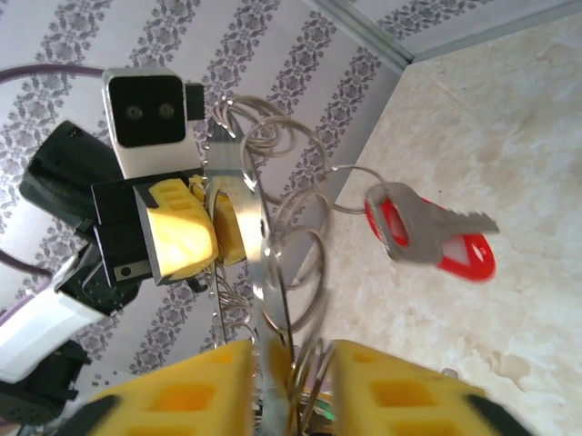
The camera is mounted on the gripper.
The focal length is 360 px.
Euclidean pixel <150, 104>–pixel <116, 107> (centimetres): 1.9
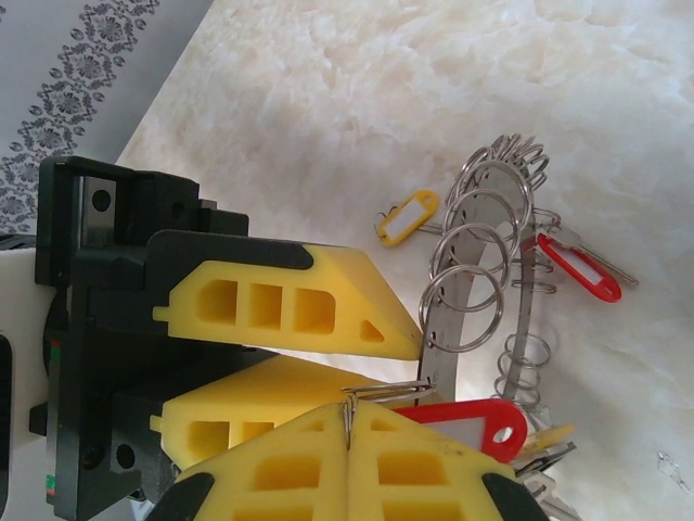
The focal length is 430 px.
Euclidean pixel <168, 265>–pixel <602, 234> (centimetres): 21.5
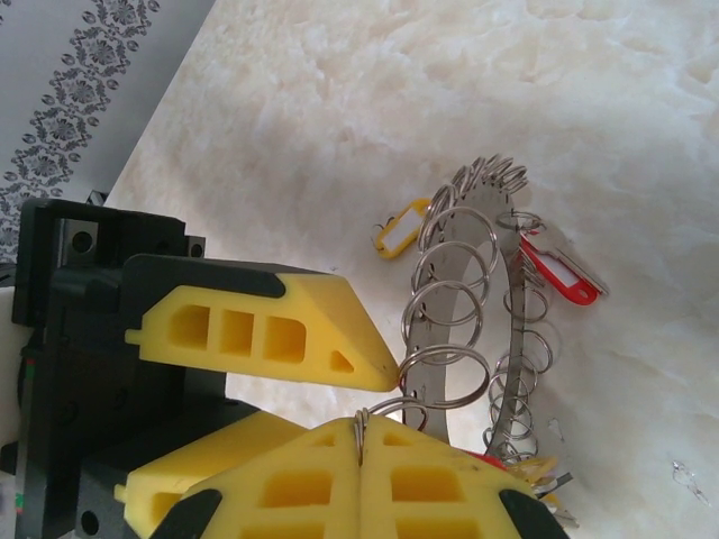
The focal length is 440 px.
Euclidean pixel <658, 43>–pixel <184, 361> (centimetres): 27.1
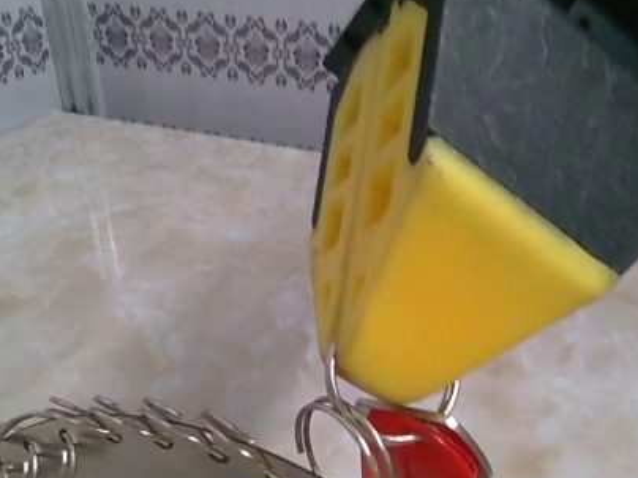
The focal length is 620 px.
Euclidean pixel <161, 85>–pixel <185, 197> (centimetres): 28.0
